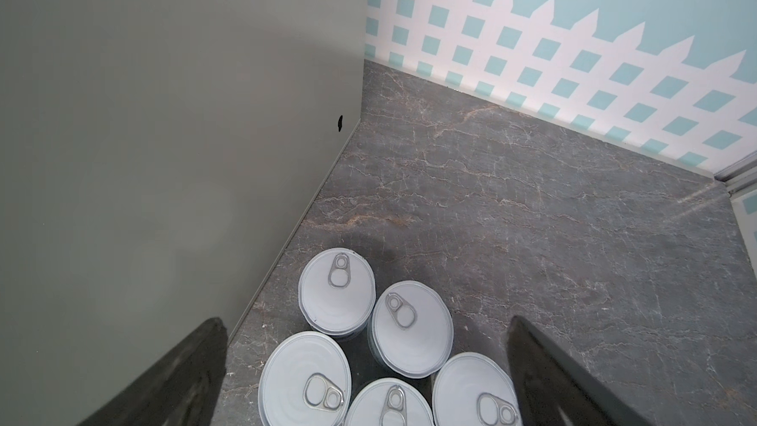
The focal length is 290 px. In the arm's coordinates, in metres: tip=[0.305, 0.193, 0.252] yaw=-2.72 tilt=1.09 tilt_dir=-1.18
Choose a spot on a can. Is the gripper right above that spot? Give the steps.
Can: at (303, 395)
Spot straight below the gripper: (351, 372)
Offset right in the image ≈ -0.037 m
Offset up in the image ≈ -0.015 m
Image right, in the arm's axes = (cos(yaw), sin(yaw)) = (cos(-2.72), sin(-2.72)) = (-0.912, -0.409)
Image up, in the arm's axes = (-sin(yaw), cos(yaw)) = (0.409, -0.912)
Move = offset right × image right + offset up × image up = -0.037 × (-0.912, -0.409) + (-0.015) × (0.409, -0.912) = (0.028, 0.029) m
New position = tip + move = (0.305, 0.193) + (0.028, 0.029) = (0.333, 0.222) m
Length of the move = √(0.028² + 0.029²) = 0.040 m
Lined up (within 0.02 m)? 0.040 ≥ 0.02, so no
